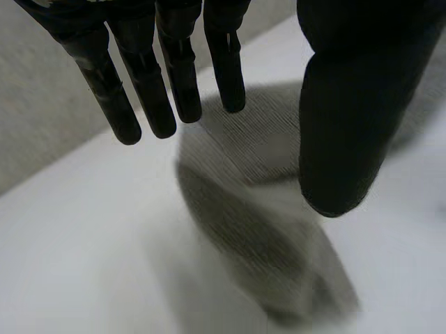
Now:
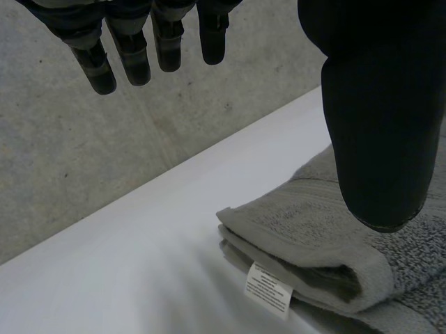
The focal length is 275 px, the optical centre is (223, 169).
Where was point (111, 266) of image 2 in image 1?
[128, 172]
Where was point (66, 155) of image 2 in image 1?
[68, 81]
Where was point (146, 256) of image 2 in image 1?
[155, 164]
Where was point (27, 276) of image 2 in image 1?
[57, 184]
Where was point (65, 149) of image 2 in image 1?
[66, 76]
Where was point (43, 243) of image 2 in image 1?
[60, 161]
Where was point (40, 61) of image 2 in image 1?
out of view
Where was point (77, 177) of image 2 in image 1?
[80, 102]
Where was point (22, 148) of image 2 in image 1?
[27, 75]
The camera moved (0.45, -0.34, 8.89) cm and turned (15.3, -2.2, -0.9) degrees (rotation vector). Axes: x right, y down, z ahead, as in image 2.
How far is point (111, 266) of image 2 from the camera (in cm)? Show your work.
In image 1: (128, 172)
Lens distortion: small
Without the rotation = (128, 172) rotated by (-15.3, 2.2, 0.9) degrees = (136, 245)
Shift in x = 136 - 111 = 25 px
Pixels from centre = 136 - 223 = -87 px
Depth = (focal length * move right - pixels from centre * move ahead) / shift = (275 * 0.45 - (-87) * 8.89) / 25 = (123.75 - (-773.43)) / 25 = 897.18 / 25 = 35.9 cm
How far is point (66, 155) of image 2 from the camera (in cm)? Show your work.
In image 1: (68, 81)
Lens distortion: small
Without the rotation = (68, 81) rotated by (-15.3, 2.2, 0.9) degrees = (89, 156)
Shift in x = 89 - 66 = 23 px
Pixels from centre = 89 - 223 = -134 px
Depth = (focal length * move right - pixels from centre * move ahead) / shift = (275 * 0.45 - (-134) * 8.89) / 23 = (123.75 - (-1191.26)) / 23 = 1315.01 / 23 = 57.2 cm
